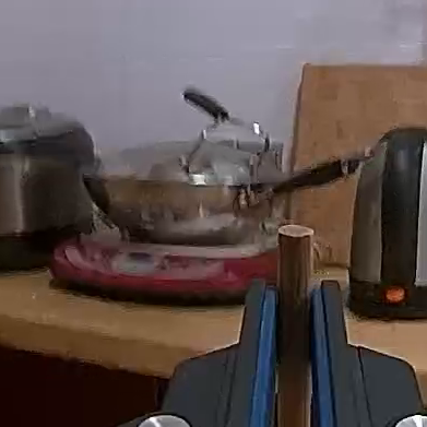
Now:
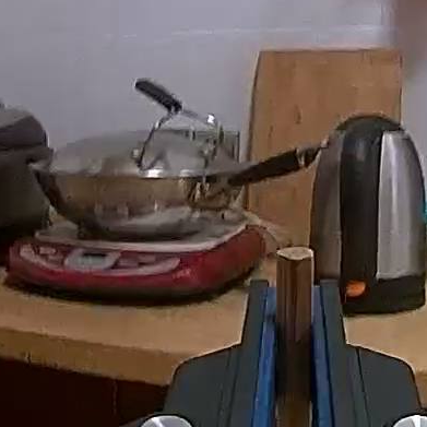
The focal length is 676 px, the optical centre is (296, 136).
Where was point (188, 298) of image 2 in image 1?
[231, 301]
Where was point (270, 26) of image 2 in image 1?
[313, 41]
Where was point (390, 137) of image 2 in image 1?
out of view
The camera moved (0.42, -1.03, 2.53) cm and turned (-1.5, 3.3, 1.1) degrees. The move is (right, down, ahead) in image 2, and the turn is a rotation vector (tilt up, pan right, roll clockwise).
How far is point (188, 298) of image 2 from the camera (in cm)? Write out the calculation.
Same point in image 1: (231, 301)
Lens distortion: too large to triangulate
Estimated depth ≈ 81.5 cm
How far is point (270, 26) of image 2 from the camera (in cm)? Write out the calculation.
Same point in image 1: (313, 41)
Lens distortion: small
Corrected for the turn = (313, 41) rotated by (1.5, -3.3, -1.1) degrees = (272, 23)
Disparity in y = 23 - 26 = -3 px, too small to triangulate
Estimated depth ≈ 120.3 cm
